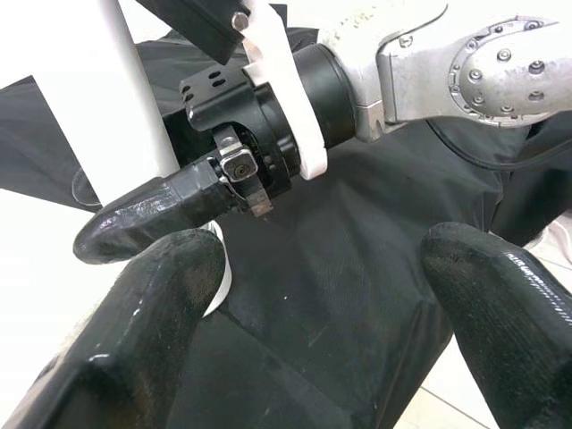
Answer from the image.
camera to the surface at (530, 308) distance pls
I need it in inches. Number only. 2.5
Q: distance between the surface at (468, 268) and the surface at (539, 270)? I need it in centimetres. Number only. 1.4
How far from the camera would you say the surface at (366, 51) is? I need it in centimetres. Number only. 14.8
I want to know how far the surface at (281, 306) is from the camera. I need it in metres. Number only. 0.239
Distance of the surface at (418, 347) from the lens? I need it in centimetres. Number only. 22.4
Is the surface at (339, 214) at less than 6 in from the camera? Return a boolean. false
